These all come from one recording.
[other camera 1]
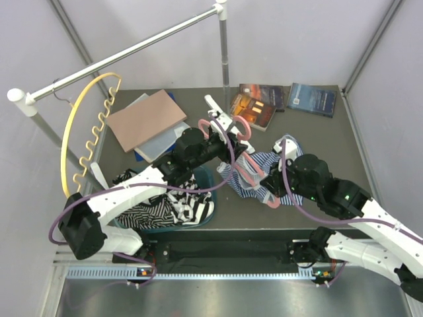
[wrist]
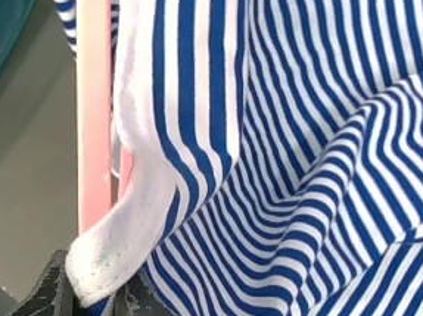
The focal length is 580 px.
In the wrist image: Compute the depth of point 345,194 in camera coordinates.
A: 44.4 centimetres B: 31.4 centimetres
B

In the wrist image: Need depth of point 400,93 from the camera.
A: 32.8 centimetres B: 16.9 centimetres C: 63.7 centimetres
A

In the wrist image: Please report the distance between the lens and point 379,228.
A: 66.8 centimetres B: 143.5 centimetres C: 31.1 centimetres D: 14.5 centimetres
C

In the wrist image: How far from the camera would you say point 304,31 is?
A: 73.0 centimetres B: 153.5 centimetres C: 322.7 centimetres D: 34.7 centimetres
D

